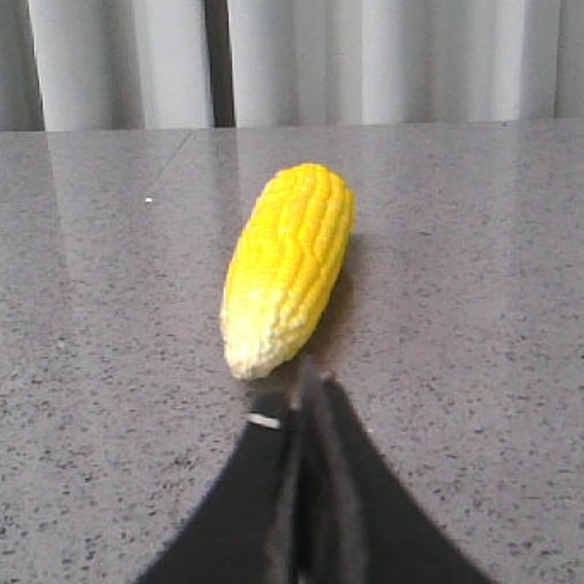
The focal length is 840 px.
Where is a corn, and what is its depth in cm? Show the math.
Location: (289, 265)
Edges: (232, 252), (334, 293)
Span in pixels = sqrt((334 - 232)^2 + (293 - 252)^2) = 110 px
Actual span: about 4.8 cm
Depth = focal length * actual span / span in pixels = 840 * 4.8 / 110 = 36.7 cm
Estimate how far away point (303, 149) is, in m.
0.673
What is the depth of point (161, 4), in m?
0.744
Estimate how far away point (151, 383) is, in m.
0.338
